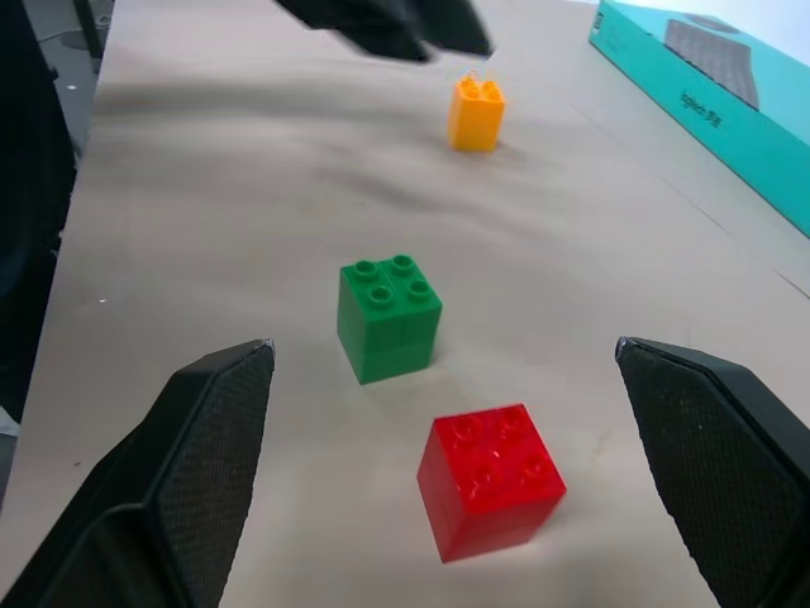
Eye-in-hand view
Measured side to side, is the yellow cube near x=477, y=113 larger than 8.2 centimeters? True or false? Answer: false
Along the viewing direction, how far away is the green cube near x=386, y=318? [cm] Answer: The distance between the lens and the green cube near x=386, y=318 is 17.7 centimeters.
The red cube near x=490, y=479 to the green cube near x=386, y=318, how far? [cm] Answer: A string stretched from the red cube near x=490, y=479 to the green cube near x=386, y=318 would measure 6.7 centimeters.
